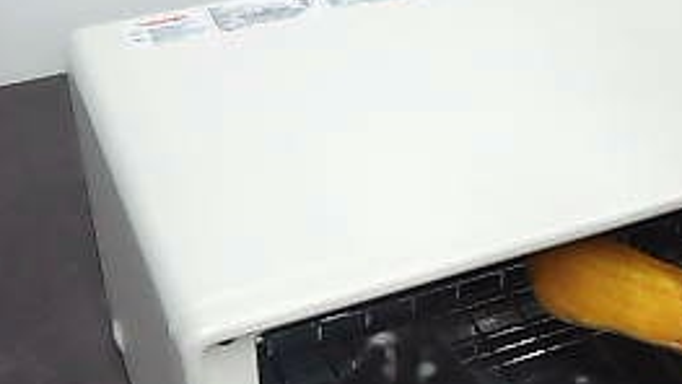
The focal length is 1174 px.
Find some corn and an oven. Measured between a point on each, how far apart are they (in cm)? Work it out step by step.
Corn: at (662, 297), depth: about 42.9 cm
Oven: at (545, 84), depth: about 47.9 cm
Offset in the image plane: about 8.8 cm
Depth offset = 47.9 - 42.9 = 5.0 cm
Total distance = sqrt(offset in the image plane^2 + depth offset^2) = sqrt(8.8^2 + 5.0^2) = 10.1 cm
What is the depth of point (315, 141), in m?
0.445
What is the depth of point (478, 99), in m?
0.469
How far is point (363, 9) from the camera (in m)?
0.531
